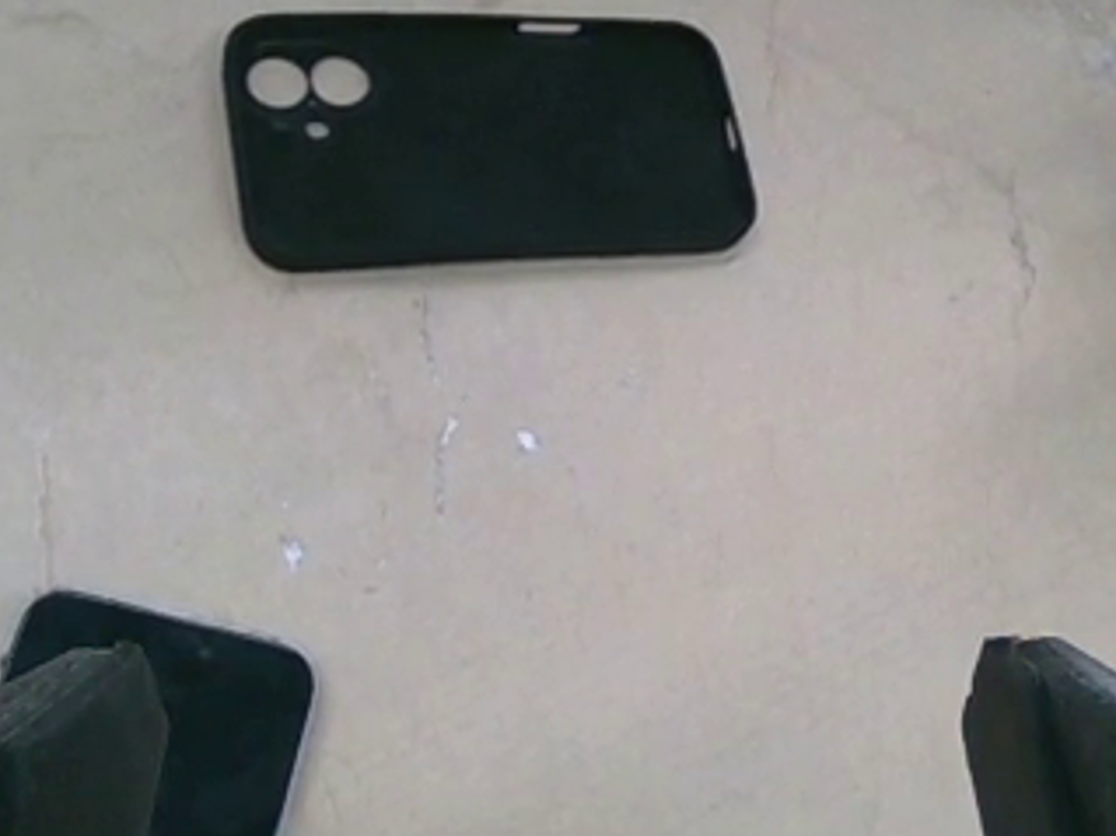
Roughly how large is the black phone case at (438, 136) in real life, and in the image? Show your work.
Actual size ≈ 15.1 cm
Edges: (232, 146), (735, 122)
Size in the image = √((735 - 232)² + (146 - 122)²) = 504 px
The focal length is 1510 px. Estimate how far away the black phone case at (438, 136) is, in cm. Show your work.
Depth = focal length × actual size / size in the image = 1510 × 15.1 / 504 = 45.2 cm
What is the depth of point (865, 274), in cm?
46.6
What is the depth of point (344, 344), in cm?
40.0
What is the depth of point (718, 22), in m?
0.48
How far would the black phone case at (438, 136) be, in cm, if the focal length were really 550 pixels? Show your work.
Depth = focal length × actual size / size in the image = 550 × 15.1 / 504 = 16.5 cm
